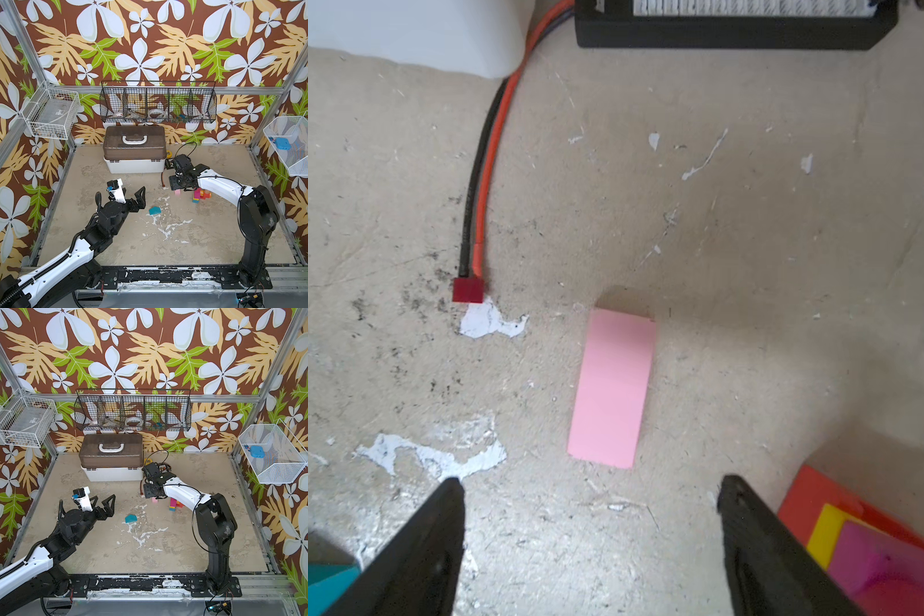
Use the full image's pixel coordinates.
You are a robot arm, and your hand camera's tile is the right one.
Can you estimate how wide the pink bar at 609,387 actually is? [meters] Reply in plain English. Roughly 0.029 meters.
What's the camera's distance to the pink bar at 609,387? [meters] Reply in plain English. Estimated at 0.165 meters.
